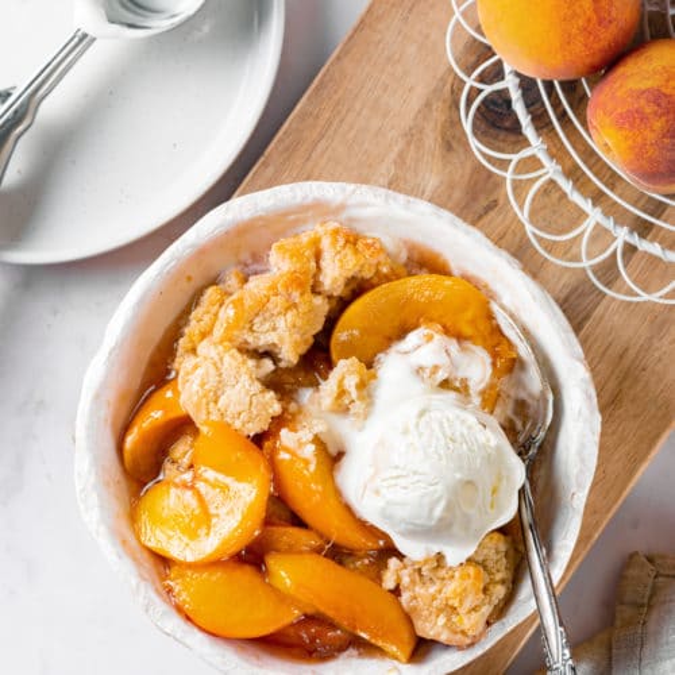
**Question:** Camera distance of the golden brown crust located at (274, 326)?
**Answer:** 0.565 m

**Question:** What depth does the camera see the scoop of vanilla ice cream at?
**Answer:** 0.554 m

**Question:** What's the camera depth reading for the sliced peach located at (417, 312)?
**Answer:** 0.577 m

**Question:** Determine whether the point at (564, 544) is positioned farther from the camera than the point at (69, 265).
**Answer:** Nope

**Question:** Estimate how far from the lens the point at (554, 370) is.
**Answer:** 0.588 m

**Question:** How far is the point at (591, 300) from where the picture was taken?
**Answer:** 0.636 m

